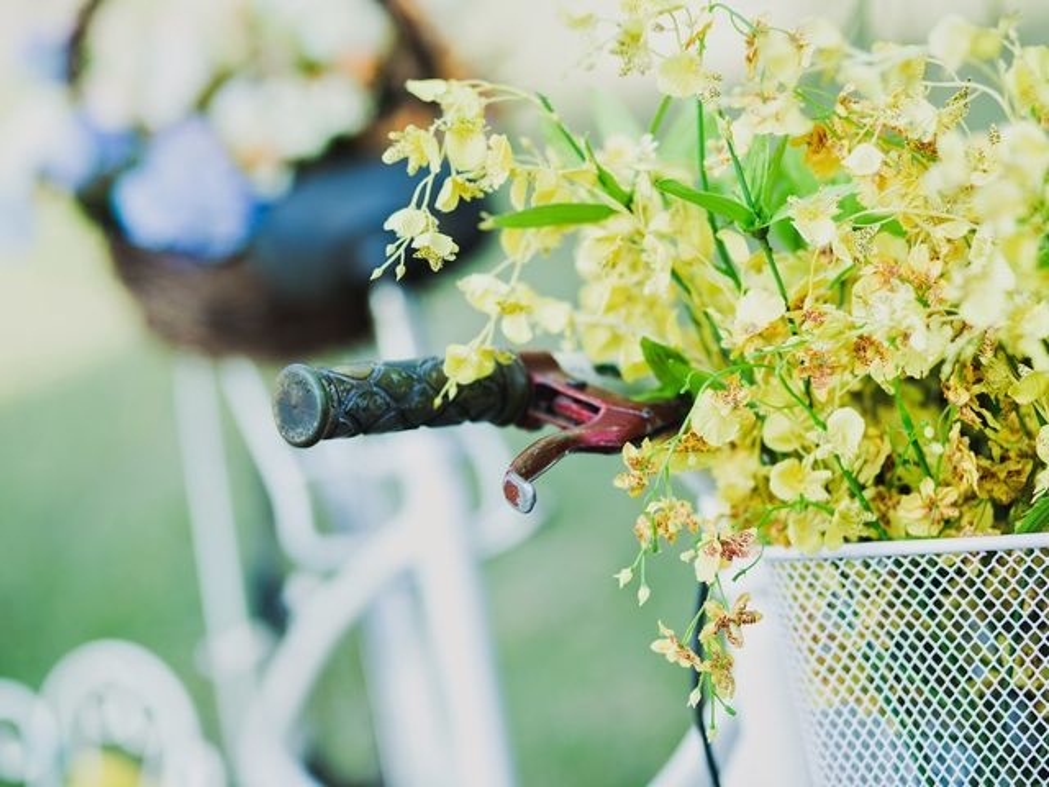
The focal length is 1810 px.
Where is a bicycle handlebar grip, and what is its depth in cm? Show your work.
Position in the image: (389, 400)
Edge pixels: (274, 407), (530, 391)
Apparent size = √((530 − 274)² + (407 − 391)²) = 256 px
Real size ≈ 10.5 cm
Depth = focal length × real size / apparent size = 1810 × 10.5 / 256 = 74.2 cm
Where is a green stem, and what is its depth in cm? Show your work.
Position in the image: (705, 187)
Edge pixels: (695, 100), (736, 289)
Apparent size = √((736 − 695)² + (289 − 100)²) = 193 px
Real size ≈ 8.1 cm
Depth = focal length × real size / apparent size = 1810 × 8.1 / 193 = 76.0 cm
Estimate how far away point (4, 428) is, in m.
1.74
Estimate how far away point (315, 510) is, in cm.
159.1
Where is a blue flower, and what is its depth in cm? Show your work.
Position in the image: (186, 195)
Edge pixels: (133, 168), (251, 233)
Apparent size = √((251 − 133)² + (233 − 168)²) = 135 px
Real size ≈ 11.1 cm
Depth = focal length × real size / apparent size = 1810 × 11.1 / 135 = 148.8 cm
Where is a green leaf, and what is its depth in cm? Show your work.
Position in the image: (554, 215)
Edge pixels: (489, 222), (615, 210)
Apparent size = √((615 − 489)² + (222 − 210)²) = 127 px
Real size ≈ 5.2 cm
Depth = focal length × real size / apparent size = 1810 × 5.2 / 127 = 74.1 cm
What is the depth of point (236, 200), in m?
1.47
